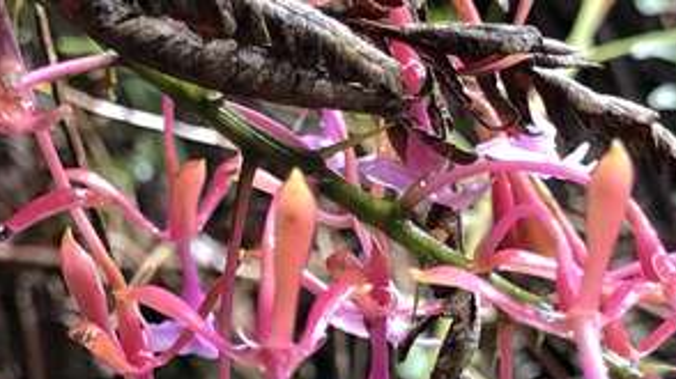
<question>what is distance of the pink orchid flower seen at (x=277, y=373) to the camera
Report lengths in centimetres. No need to be exact.</question>
<answer>~17cm</answer>
<question>Find the distance between the flower stem seen at (x=309, y=166) and the camera. Report lengths in centimetres. No need to be exact.</question>
<answer>~17cm</answer>
